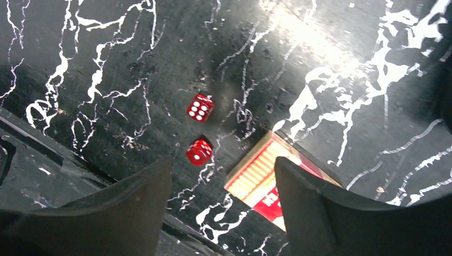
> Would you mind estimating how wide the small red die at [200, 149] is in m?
0.023
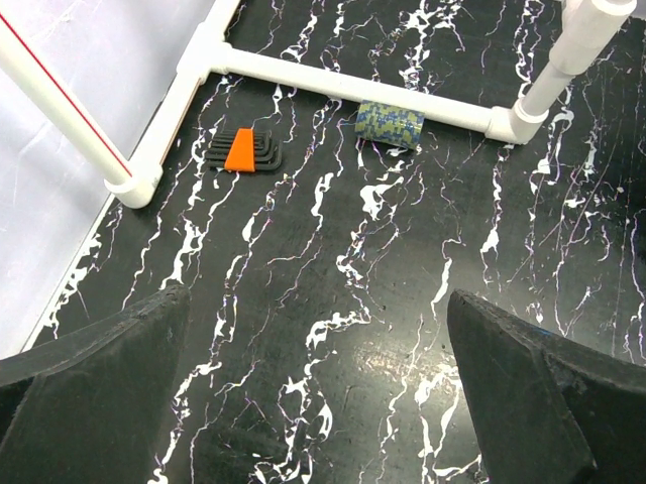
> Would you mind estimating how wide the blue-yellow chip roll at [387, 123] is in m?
0.037
